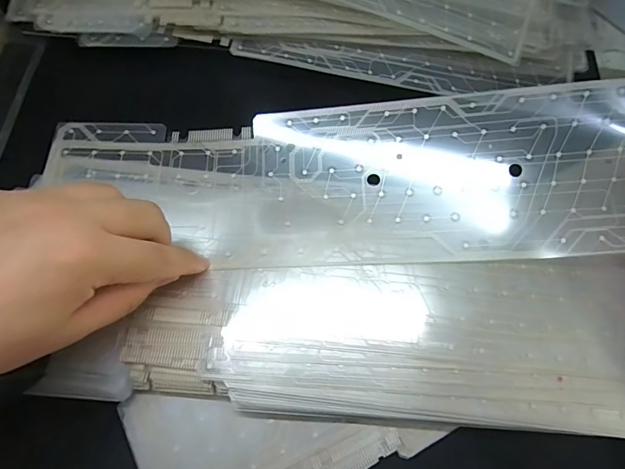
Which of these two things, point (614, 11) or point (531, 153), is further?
point (614, 11)

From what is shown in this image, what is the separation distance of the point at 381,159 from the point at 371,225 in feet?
0.15

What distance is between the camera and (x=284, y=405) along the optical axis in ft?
0.75

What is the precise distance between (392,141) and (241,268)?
0.432 feet

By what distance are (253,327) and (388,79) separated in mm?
218

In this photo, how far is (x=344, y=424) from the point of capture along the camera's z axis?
0.24 m

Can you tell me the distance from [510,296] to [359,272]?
3.79 inches

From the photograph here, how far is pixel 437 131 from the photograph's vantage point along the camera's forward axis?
0.27 metres

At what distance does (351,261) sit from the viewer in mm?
254

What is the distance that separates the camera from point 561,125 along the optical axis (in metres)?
0.25

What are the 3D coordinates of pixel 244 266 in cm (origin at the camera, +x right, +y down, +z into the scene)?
(-4.3, 2.0, 25.7)

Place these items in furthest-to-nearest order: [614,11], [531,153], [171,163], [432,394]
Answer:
[614,11]
[171,163]
[531,153]
[432,394]

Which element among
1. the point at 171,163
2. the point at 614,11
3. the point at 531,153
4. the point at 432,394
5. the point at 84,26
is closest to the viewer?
the point at 432,394

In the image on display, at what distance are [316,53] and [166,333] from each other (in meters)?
0.24

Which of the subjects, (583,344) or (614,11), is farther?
(614,11)

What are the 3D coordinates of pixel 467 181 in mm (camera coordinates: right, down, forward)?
(104, -35, 262)

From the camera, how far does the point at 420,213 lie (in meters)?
0.26

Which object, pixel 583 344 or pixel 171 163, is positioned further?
pixel 171 163

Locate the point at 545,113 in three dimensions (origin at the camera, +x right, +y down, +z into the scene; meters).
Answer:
(0.151, -0.078, 0.251)

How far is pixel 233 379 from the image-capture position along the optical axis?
0.23 meters

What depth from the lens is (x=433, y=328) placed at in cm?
23.6

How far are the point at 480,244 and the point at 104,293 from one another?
0.711 feet

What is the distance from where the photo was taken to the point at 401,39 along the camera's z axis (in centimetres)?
32.2
